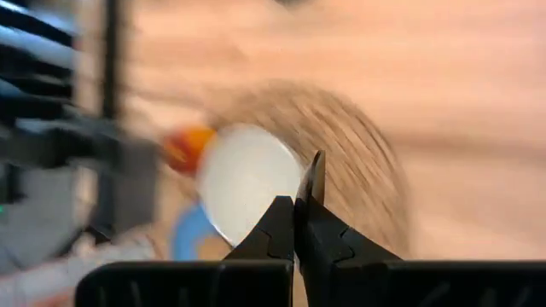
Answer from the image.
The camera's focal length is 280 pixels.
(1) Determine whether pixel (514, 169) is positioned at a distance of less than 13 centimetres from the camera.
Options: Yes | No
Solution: No
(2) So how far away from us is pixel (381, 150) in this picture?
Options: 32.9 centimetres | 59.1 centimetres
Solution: 32.9 centimetres
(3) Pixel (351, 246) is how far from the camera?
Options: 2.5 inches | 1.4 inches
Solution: 2.5 inches
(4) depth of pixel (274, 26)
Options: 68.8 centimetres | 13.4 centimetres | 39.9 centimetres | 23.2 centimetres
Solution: 39.9 centimetres
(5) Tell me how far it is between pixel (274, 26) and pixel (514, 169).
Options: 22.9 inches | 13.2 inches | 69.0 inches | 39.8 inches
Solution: 13.2 inches
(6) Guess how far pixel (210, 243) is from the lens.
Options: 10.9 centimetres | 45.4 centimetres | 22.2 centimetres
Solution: 45.4 centimetres
